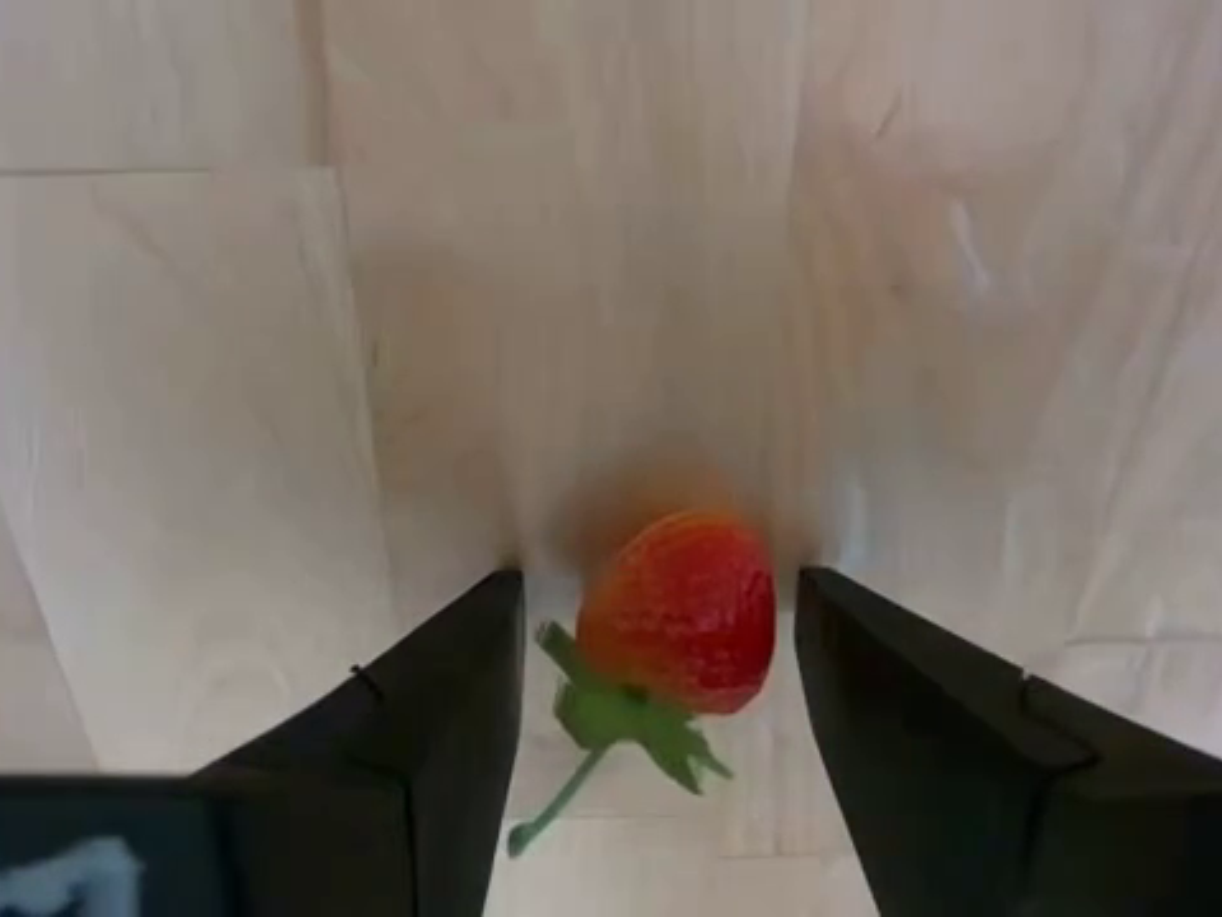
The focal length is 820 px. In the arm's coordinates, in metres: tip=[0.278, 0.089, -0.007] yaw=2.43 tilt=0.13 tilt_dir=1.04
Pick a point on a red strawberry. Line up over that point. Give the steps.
Red strawberry: at (663, 661)
Spot straight below the gripper: (658, 604)
Offset right in the image ≈ 0.000 m
Offset up in the image ≈ 0.004 m
Image right, in the arm's axes = (cos(yaw), sin(yaw)) = (cos(2.43), sin(2.43)) = (-0.757, 0.653)
Image up, in the arm's axes = (-sin(yaw), cos(yaw)) = (-0.653, -0.757)
Move = offset right × image right + offset up × image up = 0.000 × (-0.757, 0.653) + 0.004 × (-0.653, -0.757) = (-0.003, -0.003) m
Goal = tip + move = (0.278, 0.089) + (-0.003, -0.003) = (0.275, 0.086) m
Distance to move = √((-0.003)² + (-0.003)²) = 0.004 m
Lined up before the move (within 0.02 m)? 0.004 < 0.02, so yes
